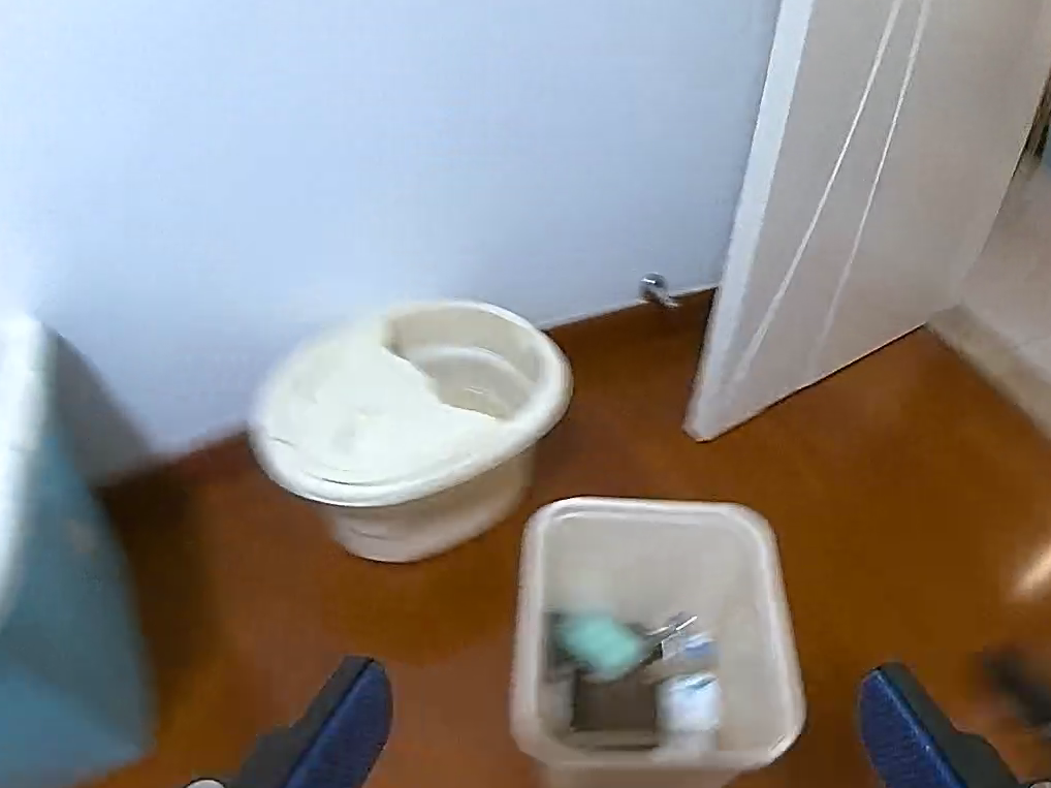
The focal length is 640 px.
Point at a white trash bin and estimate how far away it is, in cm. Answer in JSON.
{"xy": [645, 564], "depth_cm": 63.3}
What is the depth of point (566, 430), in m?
0.992
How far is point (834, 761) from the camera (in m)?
0.686
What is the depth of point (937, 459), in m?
1.046
